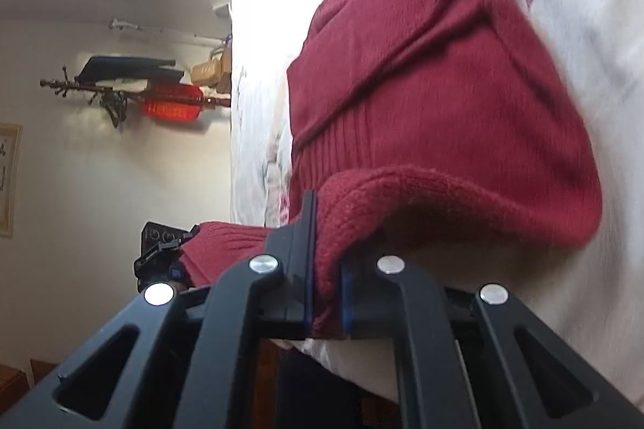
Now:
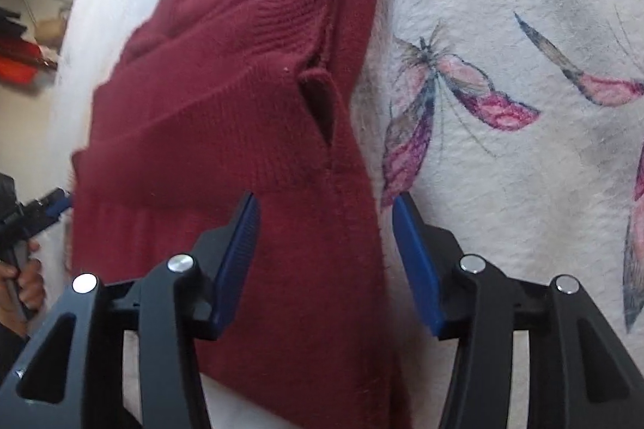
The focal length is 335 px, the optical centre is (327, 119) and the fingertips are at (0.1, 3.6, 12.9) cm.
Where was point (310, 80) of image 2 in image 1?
out of view
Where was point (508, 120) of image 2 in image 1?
out of view
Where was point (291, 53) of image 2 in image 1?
out of view
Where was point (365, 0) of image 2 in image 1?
out of view
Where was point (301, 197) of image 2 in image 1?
[482, 25]
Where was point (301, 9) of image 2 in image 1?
out of view
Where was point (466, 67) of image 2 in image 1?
out of view
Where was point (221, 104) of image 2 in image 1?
[413, 1]
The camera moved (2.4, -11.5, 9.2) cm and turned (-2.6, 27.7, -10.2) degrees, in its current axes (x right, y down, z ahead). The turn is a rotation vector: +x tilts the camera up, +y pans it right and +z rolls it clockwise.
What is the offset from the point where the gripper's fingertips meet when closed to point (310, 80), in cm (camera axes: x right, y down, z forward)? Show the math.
Match in image 1: out of view, so can't triangulate
Depth by eye ≈ 16.3 cm
Right of the camera = (x - centre x) * depth / focal length = (310 - 327) * 16.3 / 335 = -0.8 cm
Down from the camera = (y - centre y) * depth / focal length = (80 - 119) * 16.3 / 335 = -1.9 cm
From the fingertips = (right, down, depth) - fingertips = (-0.8, -1.9, 16.3) - (0.1, 3.6, 12.9) = (-0.9, -5.5, 3.4) cm
Between the fingers? no
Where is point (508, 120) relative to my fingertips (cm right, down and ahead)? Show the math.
Match in image 1: out of view, so can't triangulate
Depth by eye ≈ 11.9 cm
Right of the camera ≈ 7.1 cm
Down from the camera ≈ 0.1 cm
From the fingertips = (right, down, depth) - fingertips = (7.1, 0.1, 11.9) - (0.1, 3.6, 12.9) = (7.0, -3.5, -1.0) cm
Between the fingers? no
